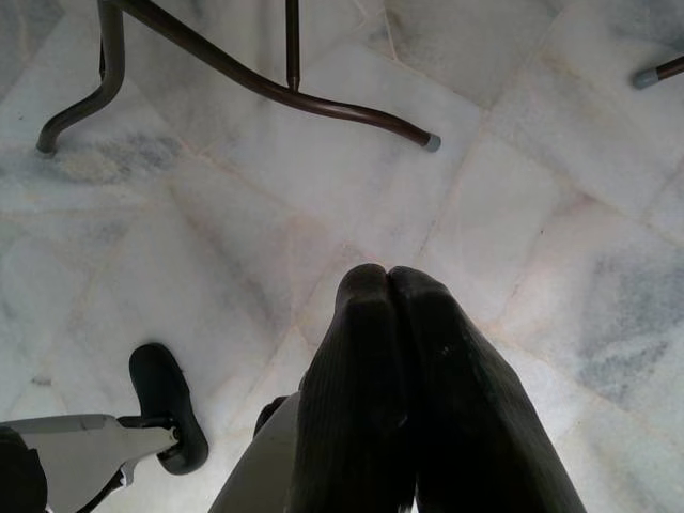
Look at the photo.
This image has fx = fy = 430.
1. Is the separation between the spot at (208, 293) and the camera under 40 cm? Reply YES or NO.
NO
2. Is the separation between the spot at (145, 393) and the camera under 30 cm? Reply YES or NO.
NO
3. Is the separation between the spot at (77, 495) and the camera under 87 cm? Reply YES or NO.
YES
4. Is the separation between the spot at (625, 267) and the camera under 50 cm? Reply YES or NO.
NO
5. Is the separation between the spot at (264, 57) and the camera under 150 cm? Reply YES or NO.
YES
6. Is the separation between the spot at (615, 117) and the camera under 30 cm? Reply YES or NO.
NO
